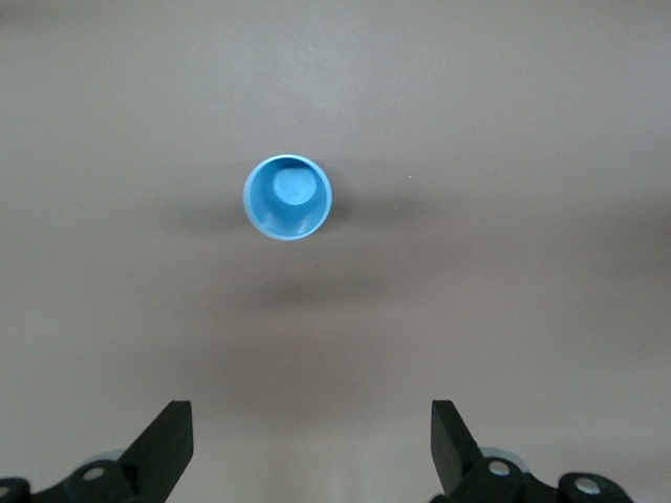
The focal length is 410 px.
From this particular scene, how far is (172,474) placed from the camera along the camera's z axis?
13.3 centimetres

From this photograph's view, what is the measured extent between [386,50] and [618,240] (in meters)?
0.358

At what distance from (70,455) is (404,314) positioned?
0.498 metres

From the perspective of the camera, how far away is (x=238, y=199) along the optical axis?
0.469 metres

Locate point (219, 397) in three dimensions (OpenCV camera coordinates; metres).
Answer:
(-0.157, 0.187, 0.535)

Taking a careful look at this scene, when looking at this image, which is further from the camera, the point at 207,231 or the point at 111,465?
the point at 207,231

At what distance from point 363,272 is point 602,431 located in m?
0.415

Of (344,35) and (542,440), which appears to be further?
(542,440)

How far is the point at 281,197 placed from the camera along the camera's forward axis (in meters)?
0.464

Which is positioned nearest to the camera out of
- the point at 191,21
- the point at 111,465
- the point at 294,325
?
the point at 111,465

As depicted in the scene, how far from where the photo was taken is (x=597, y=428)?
1.851 ft

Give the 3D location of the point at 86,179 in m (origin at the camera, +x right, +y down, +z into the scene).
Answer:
(-0.284, -0.086, 0.454)

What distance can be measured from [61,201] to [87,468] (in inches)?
17.67

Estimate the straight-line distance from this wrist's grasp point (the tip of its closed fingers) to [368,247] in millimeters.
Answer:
333

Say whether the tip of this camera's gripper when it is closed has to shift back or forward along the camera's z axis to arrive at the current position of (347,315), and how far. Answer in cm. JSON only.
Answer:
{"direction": "forward", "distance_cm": 34.3}

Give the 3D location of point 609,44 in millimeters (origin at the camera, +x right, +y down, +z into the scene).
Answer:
(289, -226, 430)

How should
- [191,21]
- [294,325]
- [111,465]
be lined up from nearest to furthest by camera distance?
1. [111,465]
2. [191,21]
3. [294,325]

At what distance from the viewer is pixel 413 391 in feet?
1.778

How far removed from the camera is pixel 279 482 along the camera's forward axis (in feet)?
1.879

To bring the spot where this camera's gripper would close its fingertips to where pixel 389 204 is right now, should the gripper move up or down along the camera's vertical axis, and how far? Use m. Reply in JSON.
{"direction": "up", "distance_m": 0.122}

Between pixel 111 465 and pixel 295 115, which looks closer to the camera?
pixel 111 465

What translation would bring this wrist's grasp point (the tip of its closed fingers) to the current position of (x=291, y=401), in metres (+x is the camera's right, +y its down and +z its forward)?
(-0.052, 0.132, 0.375)

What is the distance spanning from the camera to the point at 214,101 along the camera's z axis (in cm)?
43.7

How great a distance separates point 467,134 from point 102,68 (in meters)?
0.399

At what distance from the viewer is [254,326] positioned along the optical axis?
1.664 ft

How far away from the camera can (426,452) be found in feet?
1.856

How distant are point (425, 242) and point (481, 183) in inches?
3.68
